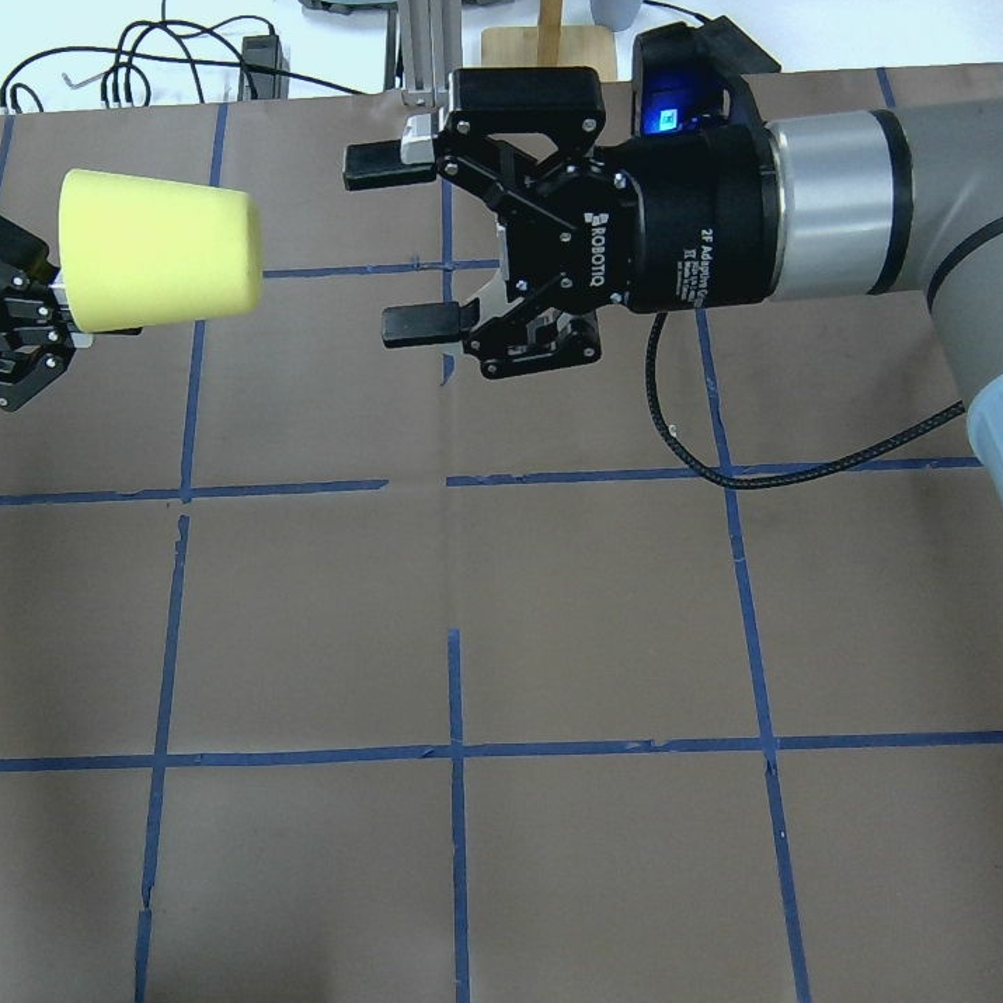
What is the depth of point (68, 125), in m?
1.091
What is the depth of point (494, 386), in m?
0.919
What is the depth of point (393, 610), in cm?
83.6
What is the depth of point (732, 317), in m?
0.940
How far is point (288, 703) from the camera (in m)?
0.806
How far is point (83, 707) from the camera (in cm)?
81.9
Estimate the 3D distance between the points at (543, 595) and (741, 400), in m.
0.265
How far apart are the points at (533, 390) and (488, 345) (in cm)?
45.1
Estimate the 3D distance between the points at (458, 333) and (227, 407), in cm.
50.7
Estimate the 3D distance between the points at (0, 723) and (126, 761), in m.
0.113
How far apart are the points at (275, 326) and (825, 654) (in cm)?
58.2
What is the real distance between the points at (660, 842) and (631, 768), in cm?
5.8
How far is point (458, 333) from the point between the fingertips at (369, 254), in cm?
5.7
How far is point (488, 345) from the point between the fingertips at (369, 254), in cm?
7.2
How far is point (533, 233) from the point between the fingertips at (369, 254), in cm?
7.8
